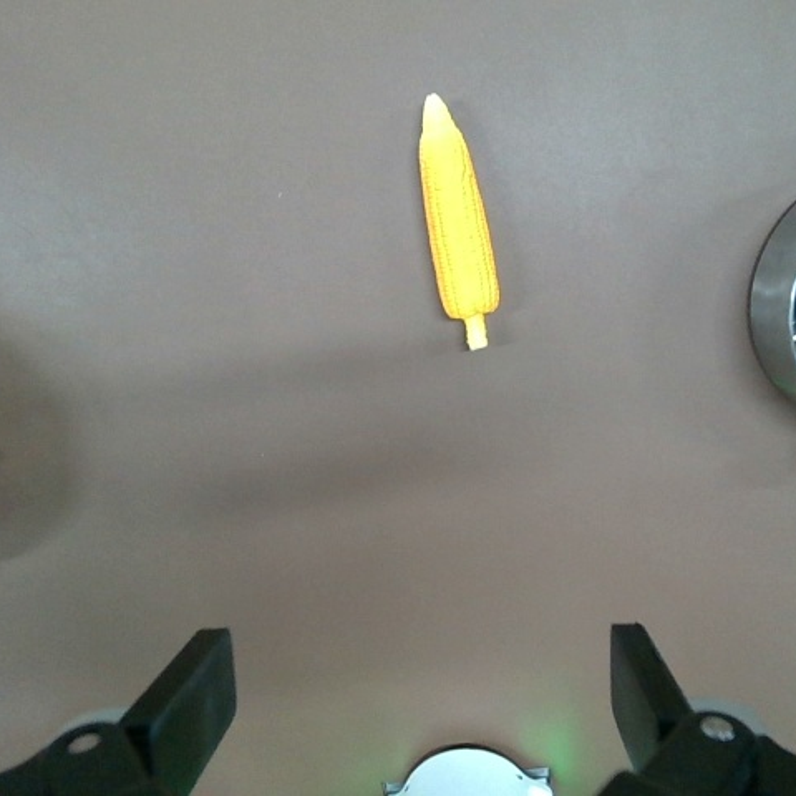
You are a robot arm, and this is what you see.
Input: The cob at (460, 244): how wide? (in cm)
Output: Approx. 5 cm.
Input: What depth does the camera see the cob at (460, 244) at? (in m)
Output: Approx. 0.52 m.
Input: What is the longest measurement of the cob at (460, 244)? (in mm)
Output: Approx. 209 mm.
